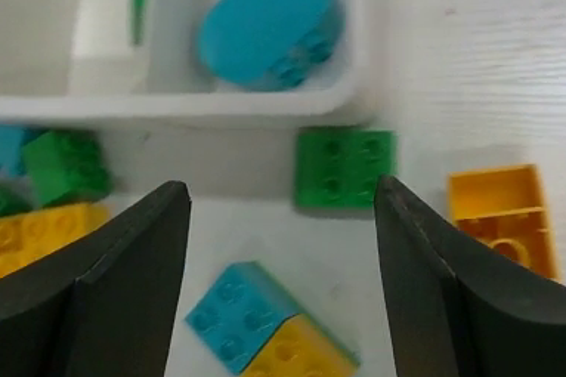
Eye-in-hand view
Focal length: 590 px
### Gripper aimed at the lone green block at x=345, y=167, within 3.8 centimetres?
no

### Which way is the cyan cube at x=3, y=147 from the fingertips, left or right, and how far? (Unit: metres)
0.138 metres to the left, more or less.

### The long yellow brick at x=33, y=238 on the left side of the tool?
yes

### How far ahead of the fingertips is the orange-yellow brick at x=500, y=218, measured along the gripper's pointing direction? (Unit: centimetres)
1.9 centimetres from the fingertips.

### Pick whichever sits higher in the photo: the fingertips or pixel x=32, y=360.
In the photo, the fingertips appear higher than pixel x=32, y=360.

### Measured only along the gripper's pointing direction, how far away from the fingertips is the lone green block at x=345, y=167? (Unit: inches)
Around 2.2 inches to go.

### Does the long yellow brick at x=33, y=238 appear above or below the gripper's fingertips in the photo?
The long yellow brick at x=33, y=238 appears below the gripper's fingertips in the photo.

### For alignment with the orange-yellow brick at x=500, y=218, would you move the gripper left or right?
Confirmed: right.

